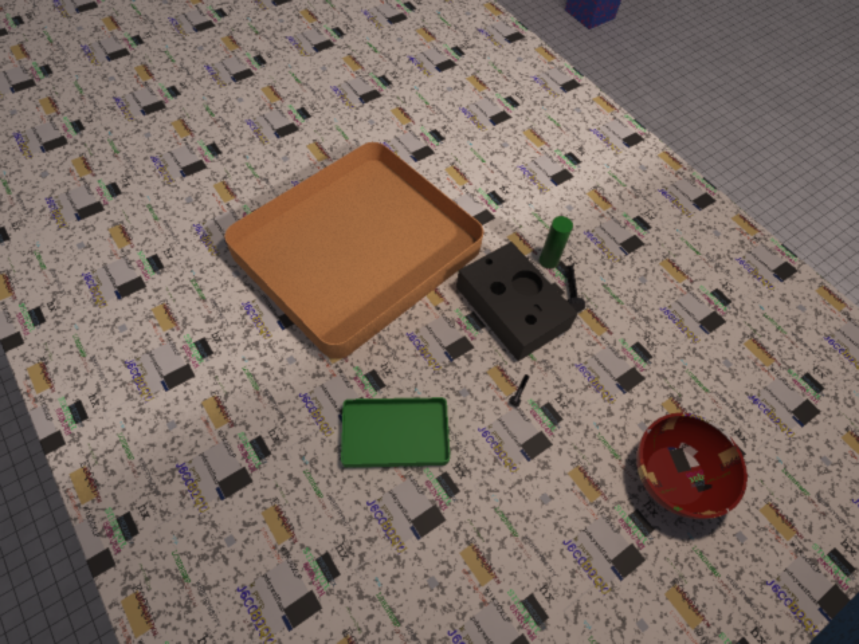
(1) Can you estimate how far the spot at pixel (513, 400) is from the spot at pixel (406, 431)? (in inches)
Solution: 5.8
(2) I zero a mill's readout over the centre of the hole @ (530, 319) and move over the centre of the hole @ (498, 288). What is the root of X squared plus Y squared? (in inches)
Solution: 2.6
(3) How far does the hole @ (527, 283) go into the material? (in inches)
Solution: 0.8
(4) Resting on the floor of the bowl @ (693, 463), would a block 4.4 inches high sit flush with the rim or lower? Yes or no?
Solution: no
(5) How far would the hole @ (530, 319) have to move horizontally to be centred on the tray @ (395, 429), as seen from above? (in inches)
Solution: 9.3
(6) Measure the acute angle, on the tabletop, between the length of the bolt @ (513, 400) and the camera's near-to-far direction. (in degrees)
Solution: 22
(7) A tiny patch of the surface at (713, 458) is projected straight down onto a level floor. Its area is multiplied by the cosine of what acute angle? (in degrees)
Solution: 58
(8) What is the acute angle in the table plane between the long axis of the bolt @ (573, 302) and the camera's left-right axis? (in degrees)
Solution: 90
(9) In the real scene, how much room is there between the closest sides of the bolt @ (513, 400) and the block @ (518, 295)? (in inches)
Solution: 0.9
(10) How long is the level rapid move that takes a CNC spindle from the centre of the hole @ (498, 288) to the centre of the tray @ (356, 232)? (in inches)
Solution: 8.9
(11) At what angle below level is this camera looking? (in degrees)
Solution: 60
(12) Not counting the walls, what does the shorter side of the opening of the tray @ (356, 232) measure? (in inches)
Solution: 10.3
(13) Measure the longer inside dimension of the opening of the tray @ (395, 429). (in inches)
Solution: 5.2
